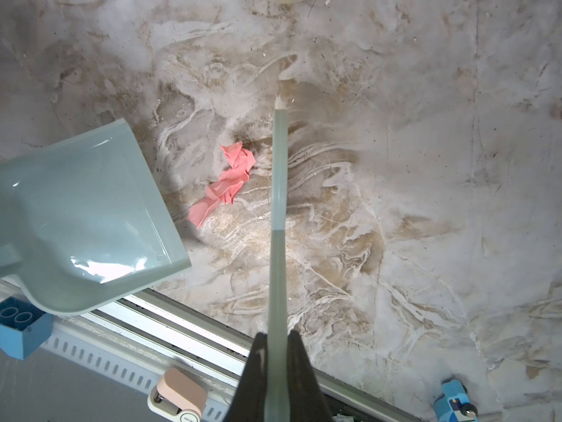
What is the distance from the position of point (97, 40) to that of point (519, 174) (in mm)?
379

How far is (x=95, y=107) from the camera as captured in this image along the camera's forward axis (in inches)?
8.20

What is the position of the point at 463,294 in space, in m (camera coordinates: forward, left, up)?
(0.249, -0.189, -0.081)

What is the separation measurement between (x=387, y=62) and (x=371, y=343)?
26.5cm

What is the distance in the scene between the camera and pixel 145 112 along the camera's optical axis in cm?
20.8

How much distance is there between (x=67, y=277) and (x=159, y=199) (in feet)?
0.33

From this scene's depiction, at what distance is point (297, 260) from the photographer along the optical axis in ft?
0.80

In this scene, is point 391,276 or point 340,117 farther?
point 391,276

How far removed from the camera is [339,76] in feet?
0.64

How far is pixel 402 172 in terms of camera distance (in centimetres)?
21.6

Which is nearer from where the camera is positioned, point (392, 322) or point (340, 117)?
point (340, 117)

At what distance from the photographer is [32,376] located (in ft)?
0.99

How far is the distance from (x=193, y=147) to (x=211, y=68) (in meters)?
0.06

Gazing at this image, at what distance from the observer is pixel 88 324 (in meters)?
0.28

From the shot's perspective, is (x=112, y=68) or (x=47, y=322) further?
(x=47, y=322)

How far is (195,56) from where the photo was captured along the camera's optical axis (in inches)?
7.65

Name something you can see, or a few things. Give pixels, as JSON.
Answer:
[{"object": "brush", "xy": [279, 183]}]

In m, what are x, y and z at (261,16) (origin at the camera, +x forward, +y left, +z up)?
(0.185, 0.015, 0.143)
